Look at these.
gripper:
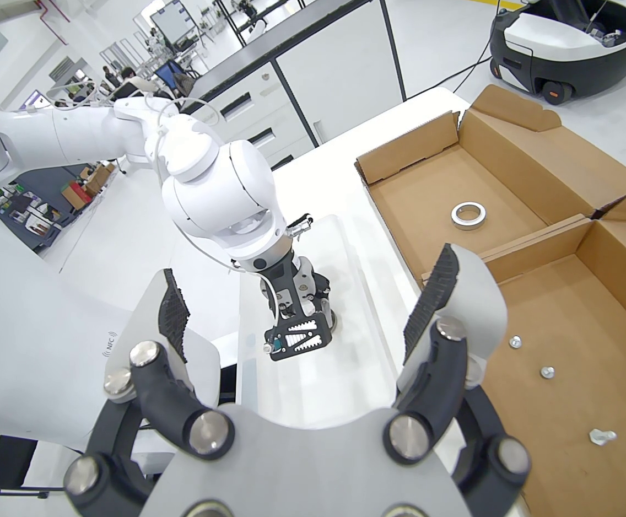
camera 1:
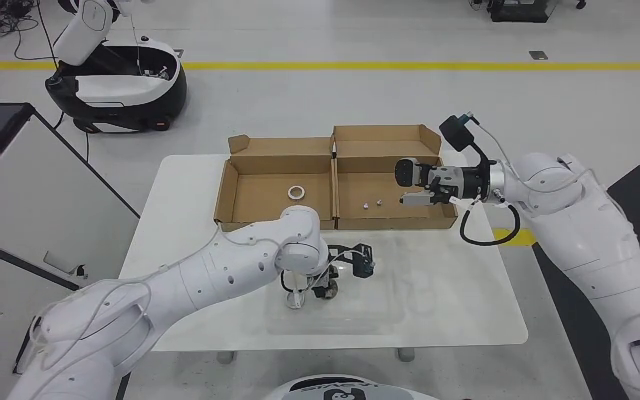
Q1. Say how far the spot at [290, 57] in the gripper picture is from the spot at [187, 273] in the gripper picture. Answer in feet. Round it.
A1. 5

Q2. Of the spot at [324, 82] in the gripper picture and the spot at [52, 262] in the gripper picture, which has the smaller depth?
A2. spot at [324, 82] in the gripper picture

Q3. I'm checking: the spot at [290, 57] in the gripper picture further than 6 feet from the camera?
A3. No.

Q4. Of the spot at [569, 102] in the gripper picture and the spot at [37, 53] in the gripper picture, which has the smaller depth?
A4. spot at [569, 102] in the gripper picture

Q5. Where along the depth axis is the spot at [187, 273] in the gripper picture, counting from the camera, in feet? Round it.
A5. 6

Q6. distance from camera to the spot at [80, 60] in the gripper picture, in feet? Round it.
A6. 15

